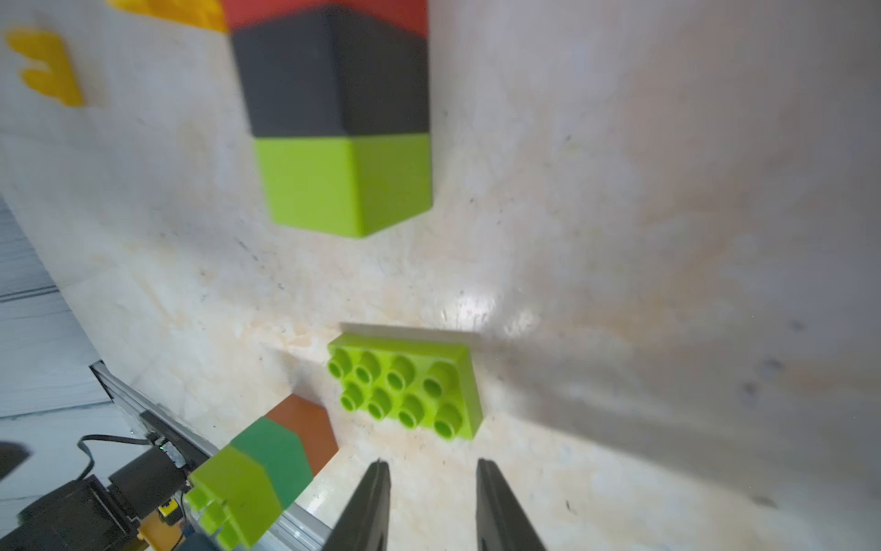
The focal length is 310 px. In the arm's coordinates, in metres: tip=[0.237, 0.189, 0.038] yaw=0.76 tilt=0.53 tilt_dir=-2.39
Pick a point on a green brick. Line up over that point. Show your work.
Green brick: at (408, 381)
Spot straight below the gripper: (459, 430)
Error right in the image ~ -0.020 m
Error up in the image ~ 0.012 m
Image right, in the arm's axes = (cos(yaw), sin(yaw)) = (cos(0.76), sin(0.76)) = (0.725, 0.689)
Image up, in the arm's axes = (-sin(yaw), cos(yaw)) = (-0.689, 0.725)
Move = error right * image right + error up * image up = -0.020 * (0.725, 0.689) + 0.012 * (-0.689, 0.725) = (-0.023, -0.005) m
New position = tip + move = (0.237, 0.189) + (-0.023, -0.005) = (0.214, 0.184) m
Length of the move = sqrt((-0.023)**2 + (-0.005)**2) = 0.024 m
Lined up already (within 0.02 m)? 0.024 >= 0.02, so no
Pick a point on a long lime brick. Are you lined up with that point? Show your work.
Long lime brick: at (341, 184)
Spot straight below the gripper: (459, 430)
Error right in the image ~ -0.020 m
Error up in the image ~ 0.077 m
Image right, in the arm's axes = (cos(yaw), sin(yaw)) = (cos(0.76), sin(0.76)) = (0.725, 0.689)
Image up, in the arm's axes = (-sin(yaw), cos(yaw)) = (-0.689, 0.725)
Move = error right * image right + error up * image up = -0.020 * (0.725, 0.689) + 0.077 * (-0.689, 0.725) = (-0.068, 0.042) m
New position = tip + move = (0.237, 0.189) + (-0.068, 0.042) = (0.169, 0.231) m
Length of the move = sqrt((-0.068)**2 + 0.042**2) = 0.080 m
Lined up (within 0.02 m)? 0.080 >= 0.02, so no
